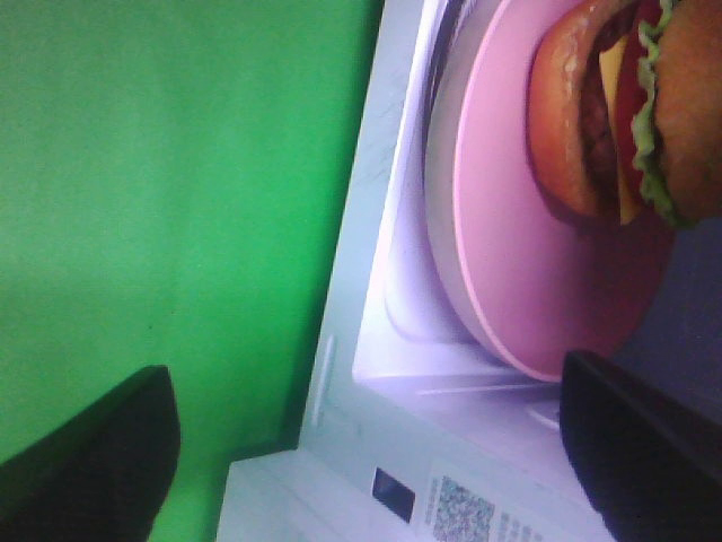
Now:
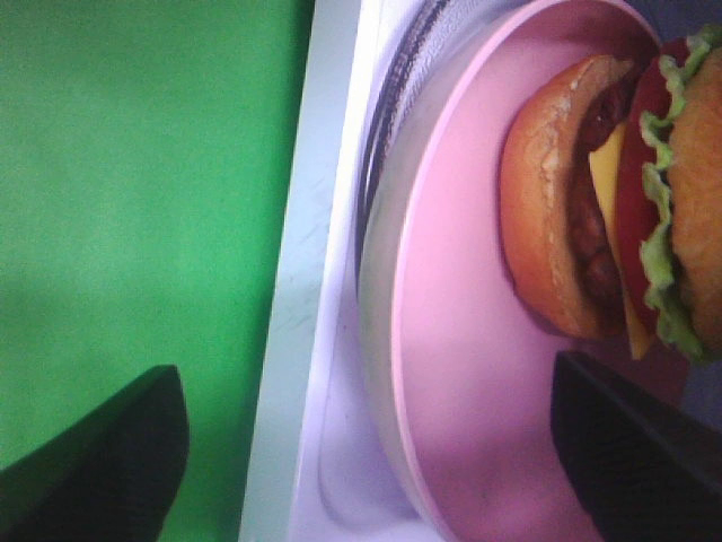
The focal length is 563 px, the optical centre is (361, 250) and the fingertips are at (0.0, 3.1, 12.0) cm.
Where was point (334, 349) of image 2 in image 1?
[402, 195]
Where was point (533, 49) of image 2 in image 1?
out of view
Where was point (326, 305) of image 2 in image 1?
[398, 160]
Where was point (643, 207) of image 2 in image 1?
[636, 95]
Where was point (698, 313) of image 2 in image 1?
[671, 175]
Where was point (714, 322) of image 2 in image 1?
[681, 179]
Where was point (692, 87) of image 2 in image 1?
[677, 5]
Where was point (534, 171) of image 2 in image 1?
[558, 71]
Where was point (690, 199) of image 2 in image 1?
[670, 83]
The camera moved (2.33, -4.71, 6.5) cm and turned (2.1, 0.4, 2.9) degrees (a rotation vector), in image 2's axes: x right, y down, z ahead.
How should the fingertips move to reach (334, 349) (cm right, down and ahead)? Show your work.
Match in image 1: (402, 195)
Lens distortion: small
Corrected for the turn = (402, 195) rotated by (-2.1, -0.4, -2.9) degrees = (396, 214)
Shift in y = 214 - 349 = -135 px
Pixels from centre = 214 - 250 = -36 px
Depth = (focal length * move down - pixels from centre * move ahead) / shift = (563 * (-4.71) - (-36) * 6.5) / (-135) = (-2651.73 - (-234)) / (-135) = -2417.73 / (-135) = 17.9 cm
Right of the camera = (x - centre x) * depth / focal length = (334 - 361) * 17.9 / 563 = -0.9 cm
Down from the camera = (y - centre y) * depth / focal length = (349 - 250) * 17.9 / 563 = 3.1 cm
From the fingertips = (right, down, depth) - fingertips = (-0.9, 3.1, 17.9) - (0.0, 3.1, 12.0) = (-0.9, 0.0, 5.9) cm
Would closing now pinch that exact spot? no
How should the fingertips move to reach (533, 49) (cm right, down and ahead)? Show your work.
Match in image 1: out of view, so can't triangulate
Estimated depth ≈ 20.2 cm
Right of the camera = (x - centre x) * depth / focal length = (533 - 361) * 20.2 / 563 = 6.2 cm
Down from the camera = (y - centre y) * depth / focal length = (49 - 250) * 20.2 / 563 = -7.2 cm
From the fingertips = (right, down, depth) - fingertips = (6.2, -7.2, 20.2) - (0.0, 3.1, 12.0) = (6.2, -10.3, 8.2) cm
Would closing now pinch that exact spot? no
